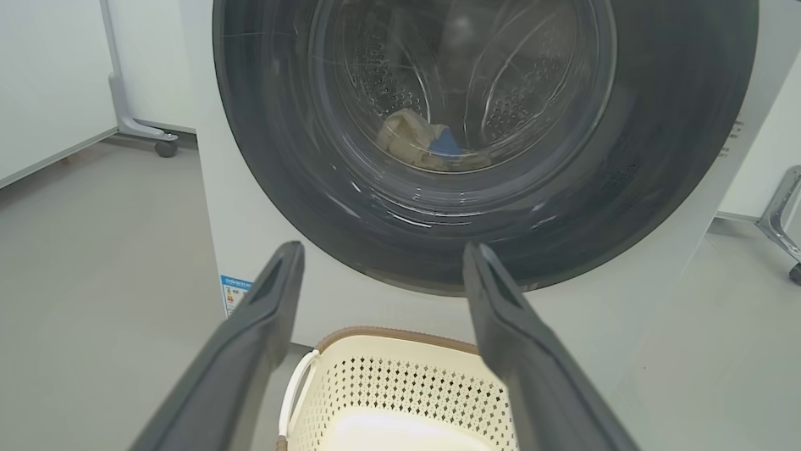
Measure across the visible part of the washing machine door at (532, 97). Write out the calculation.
Physical span ≈ 46.3 cm
Edge pixels: (220, 97), (742, 97)
Span in the image = 742 - 220 = 522 px
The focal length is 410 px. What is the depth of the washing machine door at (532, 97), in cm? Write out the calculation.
Depth = focal length × physical span / span in the image = 410 × 46.3 / 522 = 36.4 cm
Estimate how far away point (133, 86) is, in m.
1.336
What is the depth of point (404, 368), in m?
0.554
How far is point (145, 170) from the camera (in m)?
1.150
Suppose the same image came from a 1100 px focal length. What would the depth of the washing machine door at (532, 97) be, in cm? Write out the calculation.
Depth = focal length × physical span / span in the image = 1100 × 46.3 / 522 = 97.6 cm
